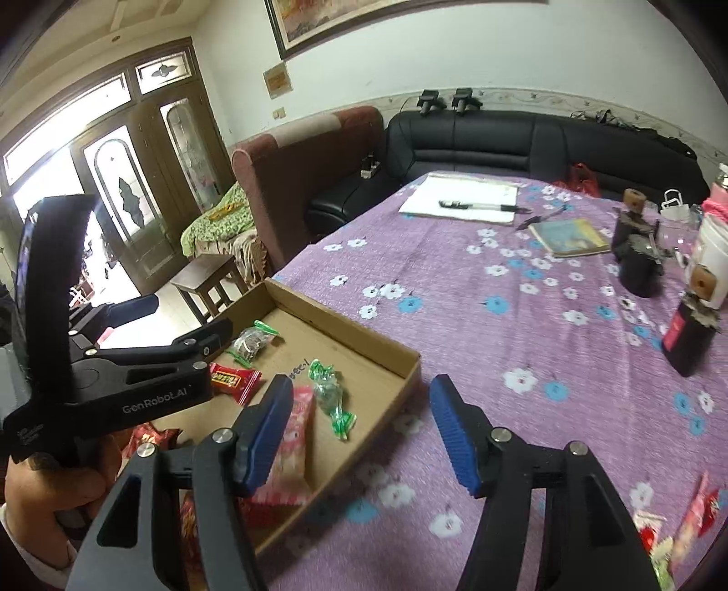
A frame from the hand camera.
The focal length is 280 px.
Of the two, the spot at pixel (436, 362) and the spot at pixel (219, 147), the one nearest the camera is the spot at pixel (436, 362).
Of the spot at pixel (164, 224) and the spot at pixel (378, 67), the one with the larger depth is the spot at pixel (164, 224).
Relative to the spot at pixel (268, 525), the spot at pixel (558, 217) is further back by 20 centimeters.
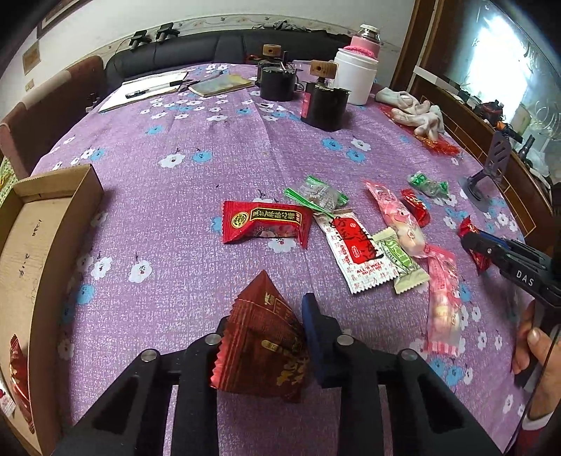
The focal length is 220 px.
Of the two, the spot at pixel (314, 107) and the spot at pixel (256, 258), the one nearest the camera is the spot at pixel (256, 258).
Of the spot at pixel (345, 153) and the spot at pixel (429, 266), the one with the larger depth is the spot at pixel (345, 153).
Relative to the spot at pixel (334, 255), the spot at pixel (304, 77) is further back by 18 centimeters.
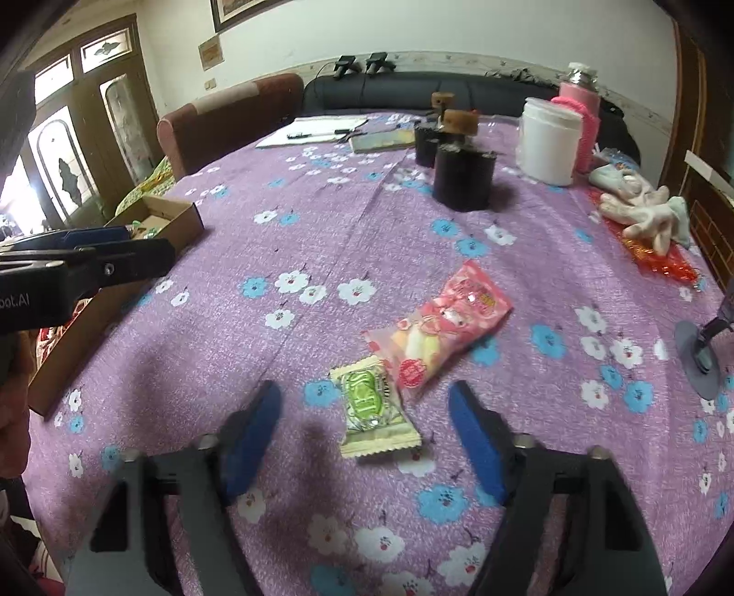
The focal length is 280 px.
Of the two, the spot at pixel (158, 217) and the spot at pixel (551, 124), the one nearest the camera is the spot at pixel (551, 124).
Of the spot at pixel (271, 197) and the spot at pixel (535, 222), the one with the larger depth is the spot at pixel (271, 197).
